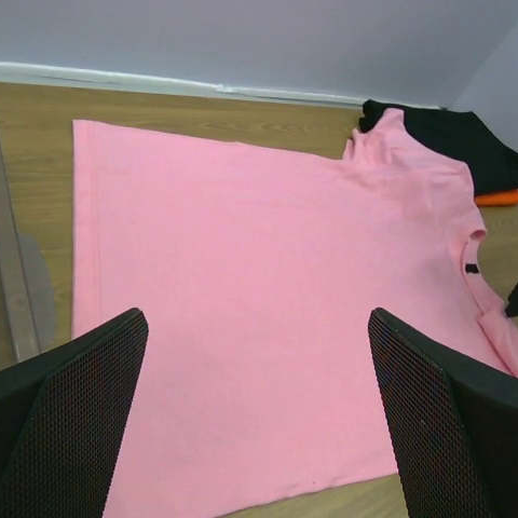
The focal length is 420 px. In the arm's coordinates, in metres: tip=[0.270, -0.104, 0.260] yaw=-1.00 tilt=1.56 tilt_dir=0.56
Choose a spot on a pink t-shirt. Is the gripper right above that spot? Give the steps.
Pink t-shirt: pixel (256, 256)
Going straight down, the gripper lands at: (157, 471)
Offset right in the picture ≈ 0.077 m
Offset up in the picture ≈ 0.238 m
Picture right, in the arm's axes = (cos(yaw), sin(yaw)) = (cos(-1.00), sin(-1.00)) = (0.540, -0.841)
Picture up, in the arm's axes = (-sin(yaw), cos(yaw)) = (0.841, 0.540)
Move = offset right × picture right + offset up × picture up = 0.077 × (0.540, -0.841) + 0.238 × (0.841, 0.540) = (0.242, 0.064) m
Target = tip + move = (0.270, -0.104) + (0.242, 0.064) = (0.512, -0.040) m
Distance to move = √(0.242² + 0.064²) = 0.250 m
Lined up (within 0.02 m)? 0.250 ≥ 0.02, so no
